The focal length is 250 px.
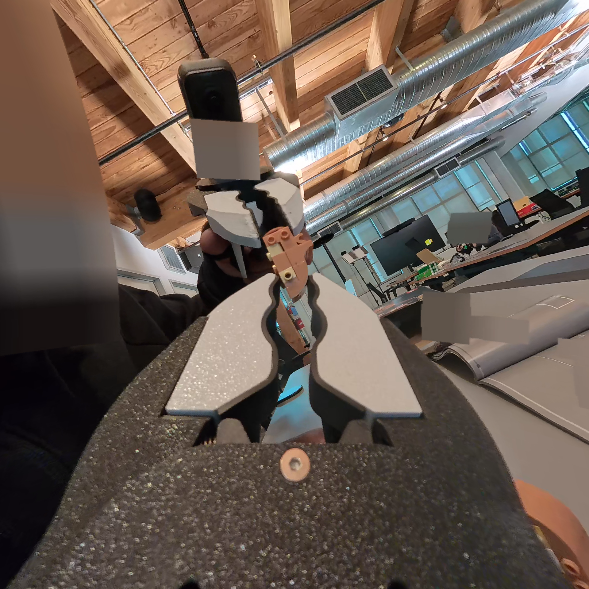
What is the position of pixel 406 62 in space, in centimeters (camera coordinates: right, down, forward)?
(117.0, -242.6, 258.6)

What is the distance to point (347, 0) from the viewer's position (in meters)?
2.359

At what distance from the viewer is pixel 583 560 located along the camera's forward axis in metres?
0.097

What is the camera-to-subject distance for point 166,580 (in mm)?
37

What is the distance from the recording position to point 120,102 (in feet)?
7.201

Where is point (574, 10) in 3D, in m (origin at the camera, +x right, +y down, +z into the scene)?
(3.109, -3.156, 2.744)

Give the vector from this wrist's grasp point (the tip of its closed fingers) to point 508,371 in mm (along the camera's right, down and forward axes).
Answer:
(212, 85, 100)

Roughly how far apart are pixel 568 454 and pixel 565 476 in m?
0.017

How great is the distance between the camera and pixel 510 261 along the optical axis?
2.172 m

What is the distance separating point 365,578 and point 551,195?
17.112 feet

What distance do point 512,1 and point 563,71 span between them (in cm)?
238.9

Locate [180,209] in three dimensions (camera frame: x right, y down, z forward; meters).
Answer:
(-1.584, -1.175, 3.424)

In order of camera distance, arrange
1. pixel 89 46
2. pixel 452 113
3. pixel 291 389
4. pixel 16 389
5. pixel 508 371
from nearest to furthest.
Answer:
pixel 16 389 → pixel 508 371 → pixel 291 389 → pixel 89 46 → pixel 452 113

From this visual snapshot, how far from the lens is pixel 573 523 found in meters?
0.104

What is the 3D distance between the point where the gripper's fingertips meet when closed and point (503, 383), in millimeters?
230

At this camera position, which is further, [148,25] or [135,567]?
[148,25]

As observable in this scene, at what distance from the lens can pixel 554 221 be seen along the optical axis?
2209mm

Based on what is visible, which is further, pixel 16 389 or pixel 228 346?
pixel 16 389

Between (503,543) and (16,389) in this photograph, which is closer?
(503,543)

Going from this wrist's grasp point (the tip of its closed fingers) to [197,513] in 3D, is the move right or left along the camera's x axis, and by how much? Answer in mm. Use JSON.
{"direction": "left", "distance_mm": 17}

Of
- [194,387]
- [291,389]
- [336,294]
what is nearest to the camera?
[194,387]

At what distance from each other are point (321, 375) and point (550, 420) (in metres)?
0.210

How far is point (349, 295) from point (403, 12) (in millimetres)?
3630

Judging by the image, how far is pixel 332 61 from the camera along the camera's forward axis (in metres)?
2.874

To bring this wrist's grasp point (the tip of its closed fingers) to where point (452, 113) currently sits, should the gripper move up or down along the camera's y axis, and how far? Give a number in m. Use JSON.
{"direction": "up", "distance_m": 3.551}

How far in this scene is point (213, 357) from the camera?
77 mm
